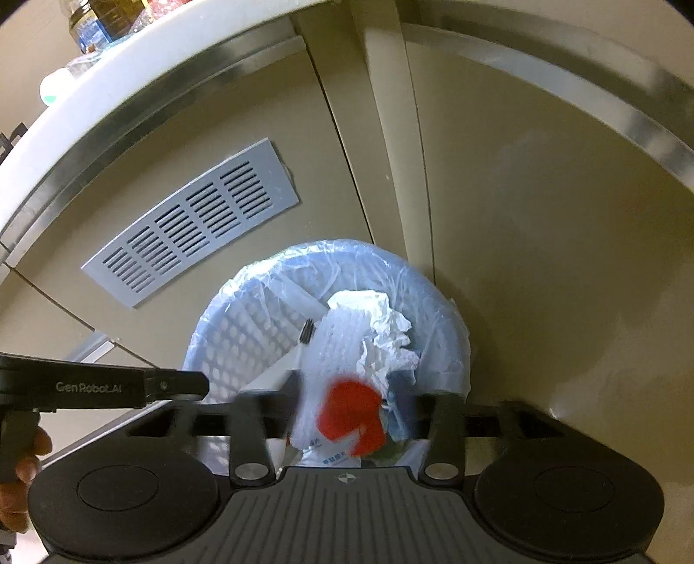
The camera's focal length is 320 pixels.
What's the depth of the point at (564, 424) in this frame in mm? 66
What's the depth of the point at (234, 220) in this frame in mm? 302
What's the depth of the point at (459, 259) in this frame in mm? 291
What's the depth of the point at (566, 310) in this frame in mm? 161
